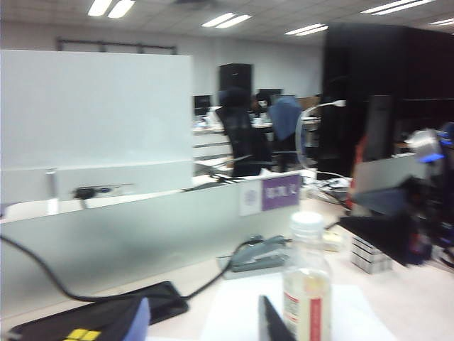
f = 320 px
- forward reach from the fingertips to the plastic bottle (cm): 22.2
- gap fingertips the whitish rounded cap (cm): 32.4
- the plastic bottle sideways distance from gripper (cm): right 9.8
